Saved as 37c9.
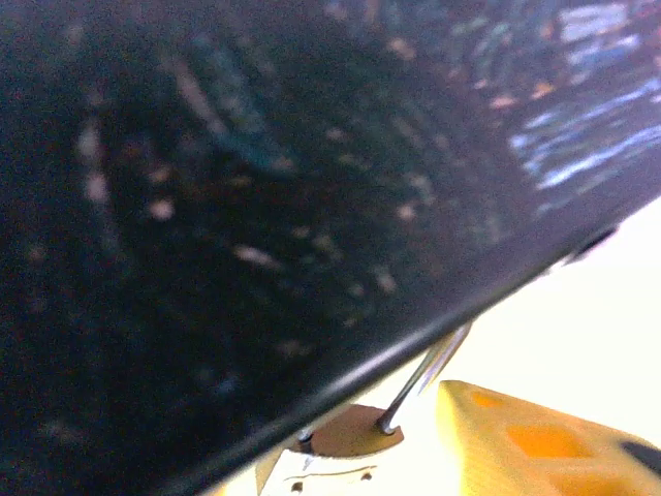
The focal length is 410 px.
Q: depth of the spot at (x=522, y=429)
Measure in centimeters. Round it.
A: 7
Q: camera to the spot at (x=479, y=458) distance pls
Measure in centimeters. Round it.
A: 7
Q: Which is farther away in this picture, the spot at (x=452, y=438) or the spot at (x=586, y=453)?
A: spot at (x=452, y=438)
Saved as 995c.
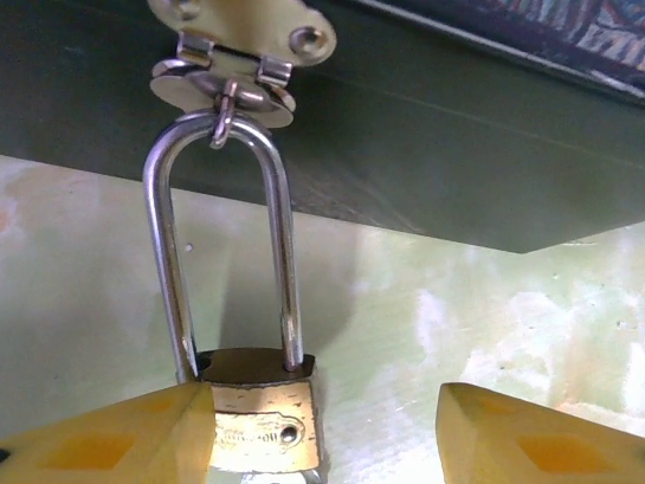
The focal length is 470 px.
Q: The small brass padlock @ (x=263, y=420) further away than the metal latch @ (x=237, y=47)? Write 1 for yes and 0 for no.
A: 1
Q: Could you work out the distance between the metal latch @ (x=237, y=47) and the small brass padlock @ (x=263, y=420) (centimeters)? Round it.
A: 7
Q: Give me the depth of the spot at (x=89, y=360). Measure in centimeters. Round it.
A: 11
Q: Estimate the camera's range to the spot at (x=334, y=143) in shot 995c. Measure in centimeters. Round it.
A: 9
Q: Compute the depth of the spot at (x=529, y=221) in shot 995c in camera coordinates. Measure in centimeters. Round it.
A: 12
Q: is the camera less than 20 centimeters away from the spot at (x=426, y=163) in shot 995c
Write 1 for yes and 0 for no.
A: 1
